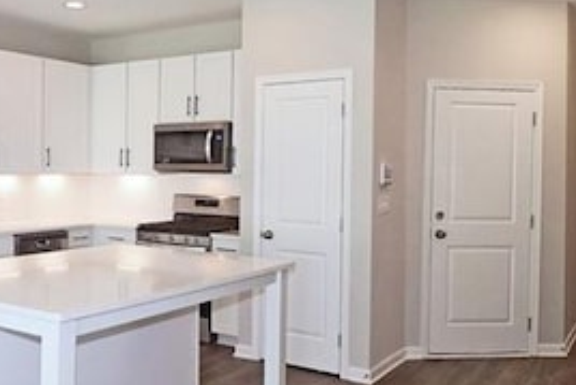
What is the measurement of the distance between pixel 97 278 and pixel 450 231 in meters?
3.05

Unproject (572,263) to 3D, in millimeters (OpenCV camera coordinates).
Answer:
(2170, 556, 5932)

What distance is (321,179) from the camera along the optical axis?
4.80m

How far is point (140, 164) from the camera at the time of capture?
590cm

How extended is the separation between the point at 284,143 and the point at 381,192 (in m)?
0.72

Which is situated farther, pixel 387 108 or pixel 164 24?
pixel 164 24

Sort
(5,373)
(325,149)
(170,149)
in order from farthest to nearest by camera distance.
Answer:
(170,149), (325,149), (5,373)

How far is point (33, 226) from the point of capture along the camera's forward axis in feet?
18.0

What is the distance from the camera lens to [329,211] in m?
4.77

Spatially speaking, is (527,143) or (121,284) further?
(527,143)

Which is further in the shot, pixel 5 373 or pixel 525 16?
pixel 525 16

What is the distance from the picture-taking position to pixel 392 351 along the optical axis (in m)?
5.01

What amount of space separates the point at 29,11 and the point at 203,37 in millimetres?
1458

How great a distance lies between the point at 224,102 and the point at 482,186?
197 cm

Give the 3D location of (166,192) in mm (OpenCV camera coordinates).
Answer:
(-1079, 0, 6232)

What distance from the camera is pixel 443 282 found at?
17.4 ft

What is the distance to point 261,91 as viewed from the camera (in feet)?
16.4

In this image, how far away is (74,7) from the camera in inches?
209

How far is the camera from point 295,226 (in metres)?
4.91

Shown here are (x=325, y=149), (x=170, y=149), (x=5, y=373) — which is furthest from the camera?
(x=170, y=149)

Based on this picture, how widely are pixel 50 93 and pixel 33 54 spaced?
526 mm

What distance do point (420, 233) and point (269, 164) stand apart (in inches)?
47.4

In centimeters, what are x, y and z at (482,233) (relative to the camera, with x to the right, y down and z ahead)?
(136, 30, 539)
